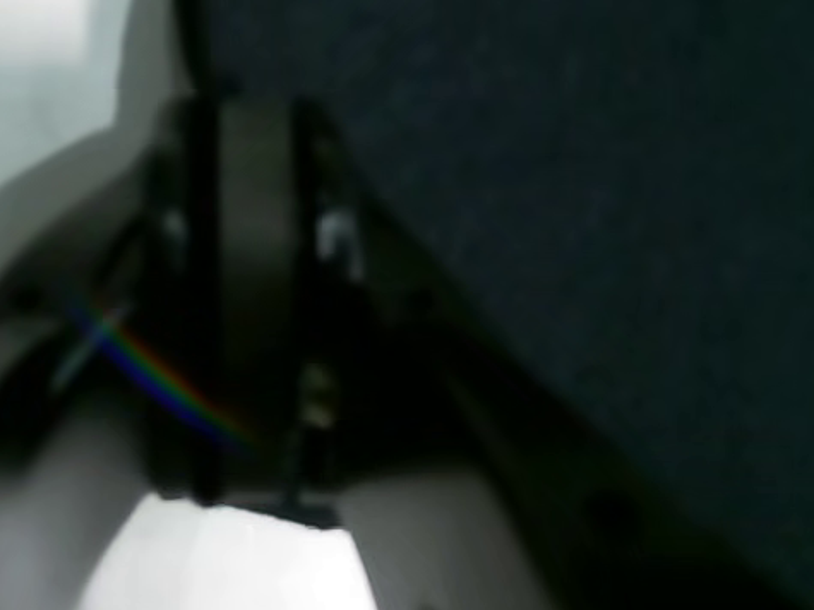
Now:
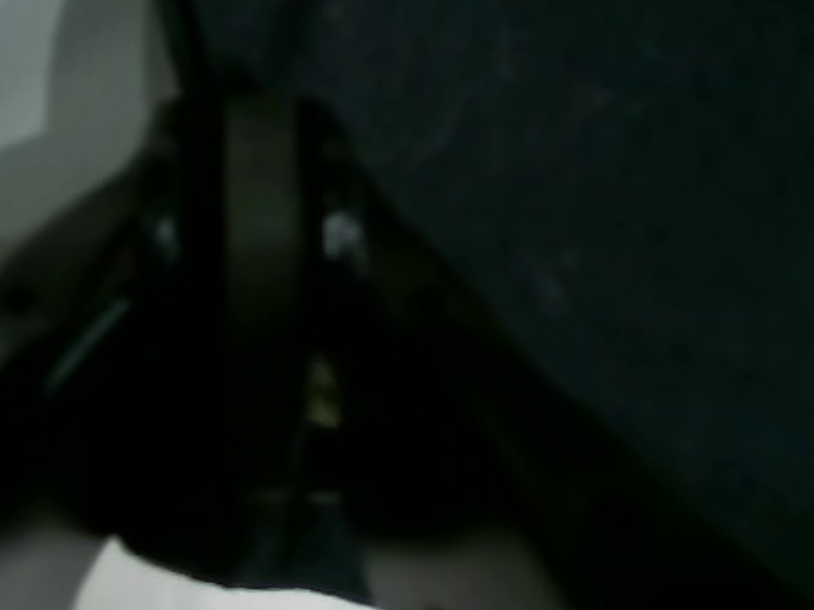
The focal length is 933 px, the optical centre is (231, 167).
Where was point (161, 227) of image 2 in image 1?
on the gripper
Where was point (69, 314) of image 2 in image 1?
on the gripper
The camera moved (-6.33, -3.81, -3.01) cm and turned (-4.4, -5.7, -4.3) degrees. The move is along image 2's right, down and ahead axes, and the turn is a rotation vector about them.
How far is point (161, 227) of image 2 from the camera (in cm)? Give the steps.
Same point in image 1: it moves with the camera, so can't triangulate
Estimated depth ≈ 9.5 cm
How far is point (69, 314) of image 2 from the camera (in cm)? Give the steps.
Same point in image 1: it moves with the camera, so can't triangulate
Estimated depth ≈ 8.2 cm
